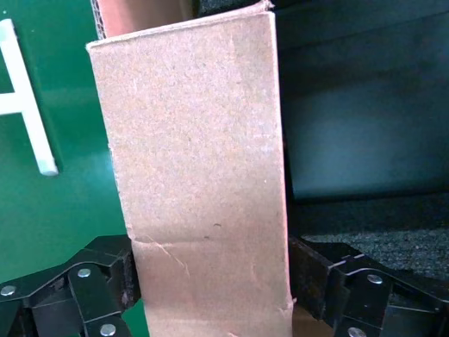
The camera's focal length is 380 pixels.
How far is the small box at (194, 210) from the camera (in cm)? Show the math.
Actual size ≈ 5.6 cm
Edge pixels: (126, 225), (284, 191)
Apparent size = √((284 − 126)² + (225 − 191)²) = 162 px
Distance = focal length × actual size / apparent size = 380 × 5.6 / 162 = 13.1 cm
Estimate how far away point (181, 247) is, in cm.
13.3
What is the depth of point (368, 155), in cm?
40.0
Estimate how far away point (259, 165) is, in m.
0.118
